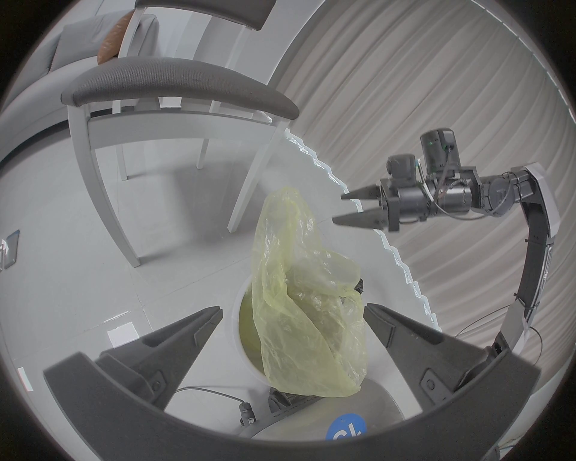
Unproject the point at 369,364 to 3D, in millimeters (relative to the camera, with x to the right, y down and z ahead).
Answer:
(349, 579, 499)

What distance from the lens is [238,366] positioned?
31.9cm

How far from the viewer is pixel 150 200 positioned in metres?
0.436

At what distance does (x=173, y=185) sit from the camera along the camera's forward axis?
1.690 ft

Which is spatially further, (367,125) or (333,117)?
(333,117)

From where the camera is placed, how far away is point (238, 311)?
207 millimetres

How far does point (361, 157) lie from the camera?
1.190 m

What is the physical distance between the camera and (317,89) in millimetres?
1187

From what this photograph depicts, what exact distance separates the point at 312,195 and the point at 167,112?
918 millimetres

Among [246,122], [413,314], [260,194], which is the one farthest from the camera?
[413,314]

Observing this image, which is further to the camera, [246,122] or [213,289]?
[213,289]

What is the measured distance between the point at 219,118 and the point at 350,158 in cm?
131.8

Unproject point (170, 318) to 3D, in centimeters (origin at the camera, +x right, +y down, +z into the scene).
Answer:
(-30.5, 22.4, 30.7)

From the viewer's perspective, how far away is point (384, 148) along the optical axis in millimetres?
1047

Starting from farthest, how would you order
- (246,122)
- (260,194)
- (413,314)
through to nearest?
(413,314)
(260,194)
(246,122)

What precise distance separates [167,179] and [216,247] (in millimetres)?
370

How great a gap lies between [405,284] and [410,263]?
0.625ft

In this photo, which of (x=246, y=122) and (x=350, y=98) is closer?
(x=246, y=122)

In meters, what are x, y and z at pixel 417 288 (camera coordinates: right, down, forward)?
(1.122, 0.507, 1.081)

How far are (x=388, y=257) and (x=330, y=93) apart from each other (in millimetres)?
1566

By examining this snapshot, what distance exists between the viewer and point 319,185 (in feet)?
3.818

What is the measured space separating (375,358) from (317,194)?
1.001 metres

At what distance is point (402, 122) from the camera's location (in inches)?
35.27
